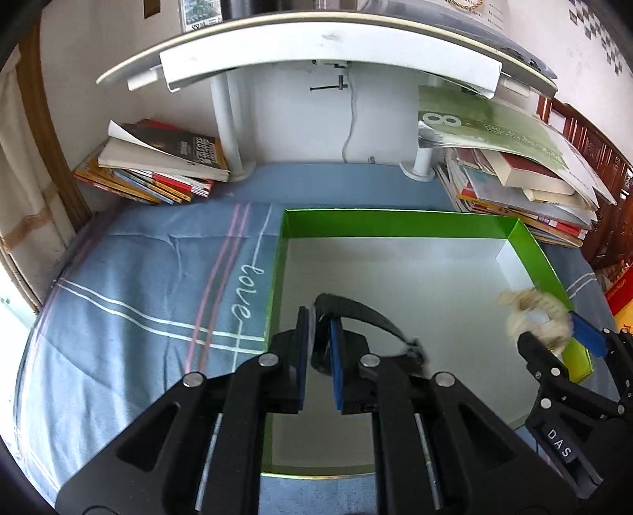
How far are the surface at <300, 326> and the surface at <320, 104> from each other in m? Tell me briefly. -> 0.414 m
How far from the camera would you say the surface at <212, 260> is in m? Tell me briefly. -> 0.275 m or so.
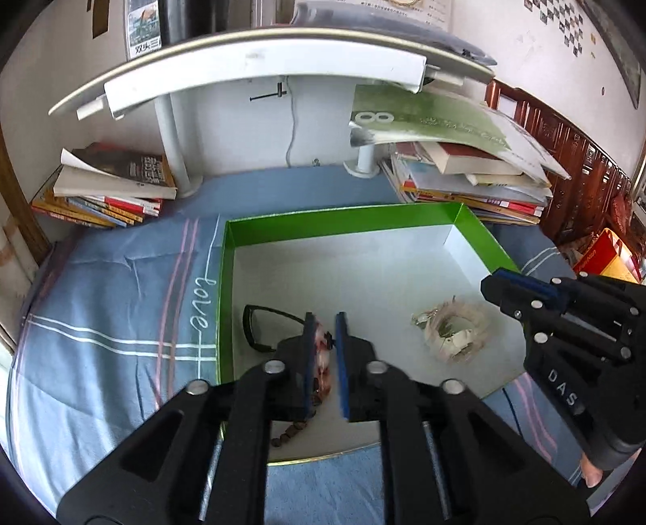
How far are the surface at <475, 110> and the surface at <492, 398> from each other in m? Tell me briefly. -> 0.384 m
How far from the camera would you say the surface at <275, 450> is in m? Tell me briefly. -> 0.149 m or so.
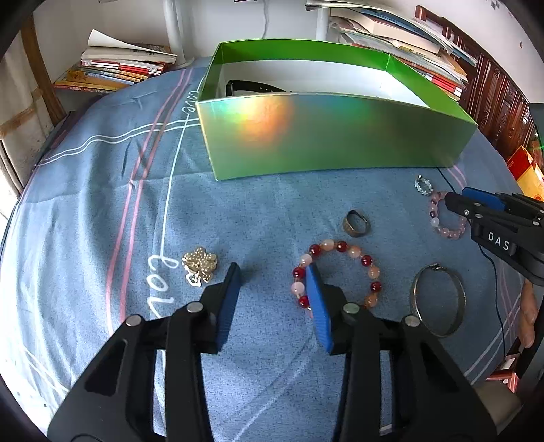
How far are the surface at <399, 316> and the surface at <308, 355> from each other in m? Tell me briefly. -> 0.067 m
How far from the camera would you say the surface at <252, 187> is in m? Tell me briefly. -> 0.166 m or so.
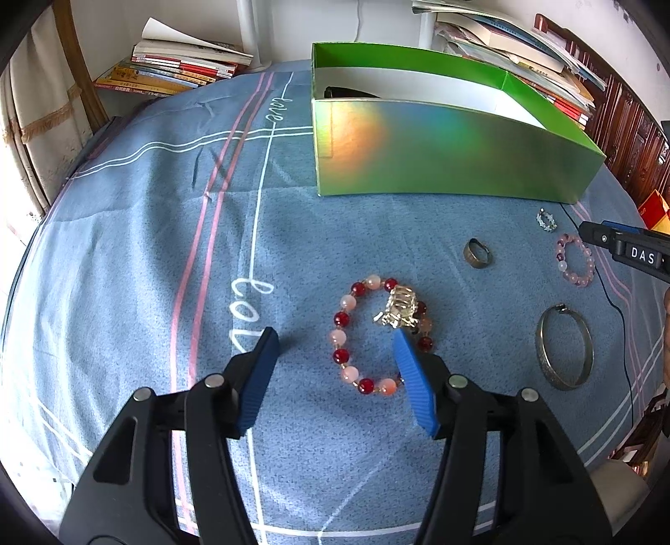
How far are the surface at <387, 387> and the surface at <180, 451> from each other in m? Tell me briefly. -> 0.117 m
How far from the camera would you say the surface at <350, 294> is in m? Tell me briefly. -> 0.139 m or so.
